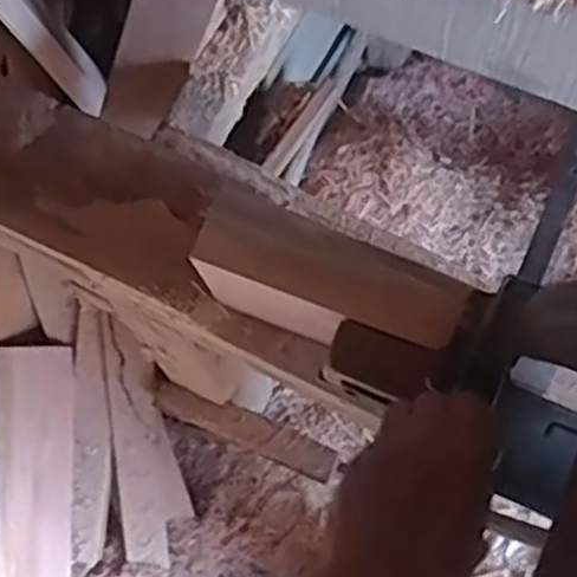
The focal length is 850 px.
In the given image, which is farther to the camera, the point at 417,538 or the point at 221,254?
the point at 221,254

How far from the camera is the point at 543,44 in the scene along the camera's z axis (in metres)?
0.75

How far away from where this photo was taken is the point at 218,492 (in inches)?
49.51

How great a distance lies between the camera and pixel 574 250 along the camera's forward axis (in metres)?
1.28

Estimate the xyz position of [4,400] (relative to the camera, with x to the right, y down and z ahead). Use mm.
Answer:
(-354, 141, 1071)

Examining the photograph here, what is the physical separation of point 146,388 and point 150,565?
306 mm

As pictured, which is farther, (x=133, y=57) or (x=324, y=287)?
(x=133, y=57)

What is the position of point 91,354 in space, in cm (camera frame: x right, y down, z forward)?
(-25.1, 8.5, 109.7)

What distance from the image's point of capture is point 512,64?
0.79 m

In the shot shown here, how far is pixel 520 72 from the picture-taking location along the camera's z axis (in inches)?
31.21

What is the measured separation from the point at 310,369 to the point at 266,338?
0.136 feet

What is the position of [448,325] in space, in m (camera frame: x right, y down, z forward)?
(0.101, 0.024, 0.528)

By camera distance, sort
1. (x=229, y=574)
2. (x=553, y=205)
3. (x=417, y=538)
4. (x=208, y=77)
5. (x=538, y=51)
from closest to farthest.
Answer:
1. (x=417, y=538)
2. (x=553, y=205)
3. (x=538, y=51)
4. (x=208, y=77)
5. (x=229, y=574)

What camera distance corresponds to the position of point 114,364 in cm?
108.5

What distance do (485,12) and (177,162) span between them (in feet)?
0.97

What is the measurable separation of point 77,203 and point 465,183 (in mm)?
751

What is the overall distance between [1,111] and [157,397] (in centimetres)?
45.9

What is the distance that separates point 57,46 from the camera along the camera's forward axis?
3.156ft

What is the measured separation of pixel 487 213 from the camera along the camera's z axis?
1.27 meters

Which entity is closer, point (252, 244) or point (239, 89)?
point (252, 244)

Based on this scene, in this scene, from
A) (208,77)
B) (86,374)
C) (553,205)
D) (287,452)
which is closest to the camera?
(553,205)

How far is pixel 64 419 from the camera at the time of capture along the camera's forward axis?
44.32 inches

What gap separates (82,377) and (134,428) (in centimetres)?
9.5
